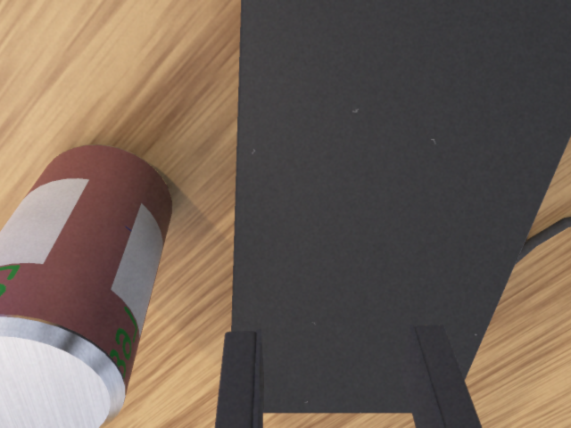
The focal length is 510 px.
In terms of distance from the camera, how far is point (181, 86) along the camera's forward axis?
0.237m

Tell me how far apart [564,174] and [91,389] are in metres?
0.253

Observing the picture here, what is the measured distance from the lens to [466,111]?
0.591 ft

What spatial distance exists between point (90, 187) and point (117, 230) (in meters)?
0.026

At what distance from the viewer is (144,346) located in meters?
0.335

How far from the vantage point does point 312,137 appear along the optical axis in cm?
18.4

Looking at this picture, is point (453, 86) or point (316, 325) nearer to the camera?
point (453, 86)

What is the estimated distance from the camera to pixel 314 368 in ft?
0.842

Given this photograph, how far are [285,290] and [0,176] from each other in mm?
157

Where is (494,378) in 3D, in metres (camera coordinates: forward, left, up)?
(0.372, -0.155, -0.122)

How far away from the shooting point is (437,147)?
0.617 feet

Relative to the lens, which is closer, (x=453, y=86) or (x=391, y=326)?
(x=453, y=86)

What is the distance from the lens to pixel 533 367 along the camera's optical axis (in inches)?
14.43

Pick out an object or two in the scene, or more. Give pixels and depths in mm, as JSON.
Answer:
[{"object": "box", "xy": [393, 176], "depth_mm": 195}, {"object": "can", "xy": [54, 300], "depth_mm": 164}]

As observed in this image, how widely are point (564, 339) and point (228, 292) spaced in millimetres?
237

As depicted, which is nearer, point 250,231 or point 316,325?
point 250,231

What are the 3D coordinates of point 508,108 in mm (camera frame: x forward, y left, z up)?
(180, -80, 38)

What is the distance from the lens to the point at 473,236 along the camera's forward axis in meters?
0.213
